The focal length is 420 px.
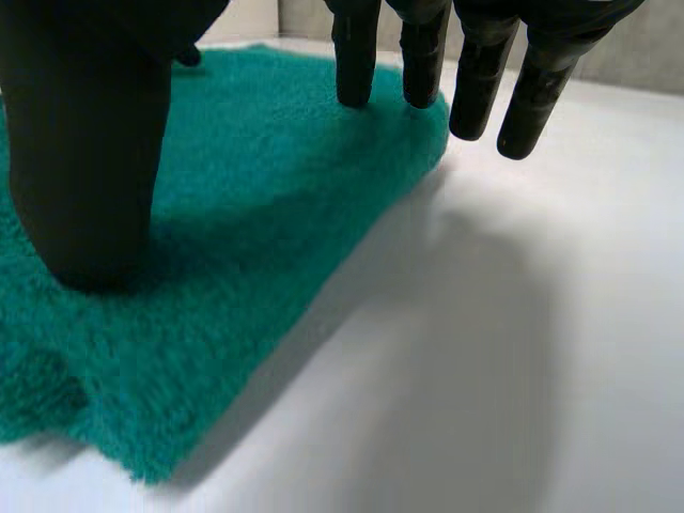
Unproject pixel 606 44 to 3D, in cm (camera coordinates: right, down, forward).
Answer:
(33.5, -26.1, 52.1)

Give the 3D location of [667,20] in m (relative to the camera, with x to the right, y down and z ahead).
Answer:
(0.375, -0.265, 0.477)

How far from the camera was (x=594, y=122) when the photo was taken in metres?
0.416

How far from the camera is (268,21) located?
0.815 meters

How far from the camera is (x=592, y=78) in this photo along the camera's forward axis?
1.785ft

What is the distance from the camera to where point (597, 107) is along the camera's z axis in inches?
18.07

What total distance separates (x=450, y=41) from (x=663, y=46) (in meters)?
0.273

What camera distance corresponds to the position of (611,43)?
517mm

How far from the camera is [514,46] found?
591 mm

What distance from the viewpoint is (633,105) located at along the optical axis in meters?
0.462

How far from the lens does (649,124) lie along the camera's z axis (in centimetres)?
41.6

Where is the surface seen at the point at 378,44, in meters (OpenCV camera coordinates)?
(0.070, -0.360, 0.724)

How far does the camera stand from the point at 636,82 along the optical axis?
0.518m
